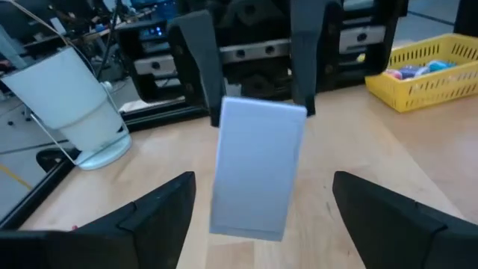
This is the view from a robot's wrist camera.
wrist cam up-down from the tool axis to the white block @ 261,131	24 mm up.
